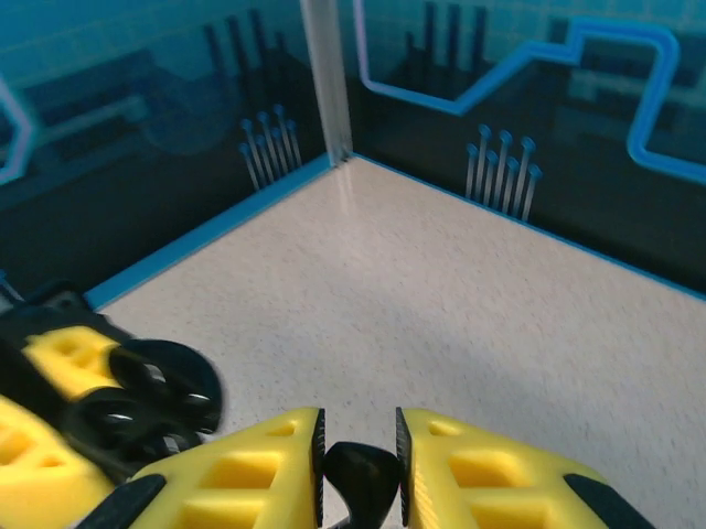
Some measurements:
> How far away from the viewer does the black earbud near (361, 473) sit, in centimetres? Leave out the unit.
8.8
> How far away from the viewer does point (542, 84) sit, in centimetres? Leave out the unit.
57.7
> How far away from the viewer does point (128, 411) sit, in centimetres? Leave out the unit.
13.9
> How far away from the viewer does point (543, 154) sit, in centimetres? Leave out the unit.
63.2
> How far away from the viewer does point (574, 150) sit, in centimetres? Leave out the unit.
59.5
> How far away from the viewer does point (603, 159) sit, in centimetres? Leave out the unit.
57.2
